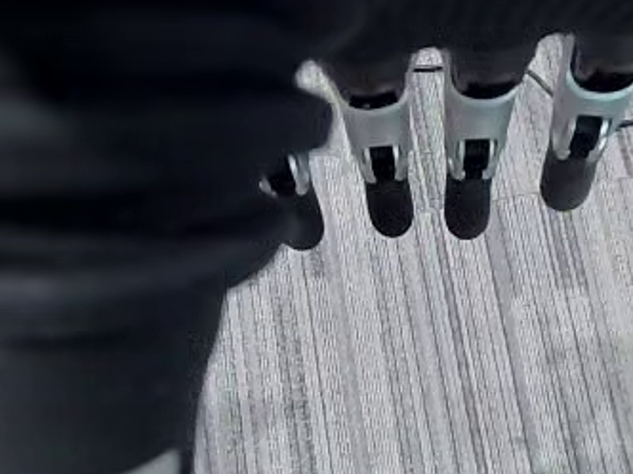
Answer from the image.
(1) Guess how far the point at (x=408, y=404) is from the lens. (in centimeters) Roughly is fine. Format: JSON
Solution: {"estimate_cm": 61}
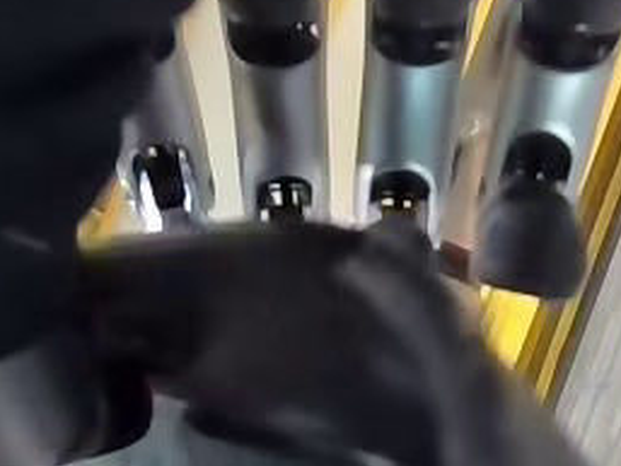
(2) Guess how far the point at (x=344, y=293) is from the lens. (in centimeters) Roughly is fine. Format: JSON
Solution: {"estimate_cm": 9}
